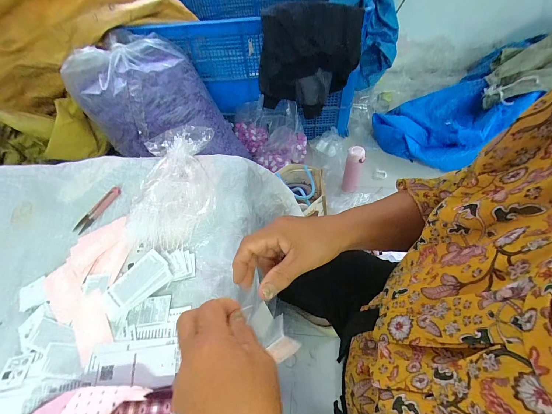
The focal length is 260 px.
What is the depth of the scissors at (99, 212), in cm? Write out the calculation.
Edges: (74, 231), (119, 186)
Real span across the line of sight ≈ 11.8 cm
Span in the image = √((119 − 74)² + (231 − 186)²) = 64 px
Distance = focal length × real span / span in the image = 260 × 11.8 / 64 = 47.9 cm
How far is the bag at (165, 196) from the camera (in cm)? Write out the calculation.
Edges: (178, 127), (169, 250)
Real span across the line of sight ≈ 23.0 cm
Span in the image = √((178 − 169)² + (250 − 127)²) = 123 px
Distance = focal length × real span / span in the image = 260 × 23.0 / 123 = 48.6 cm
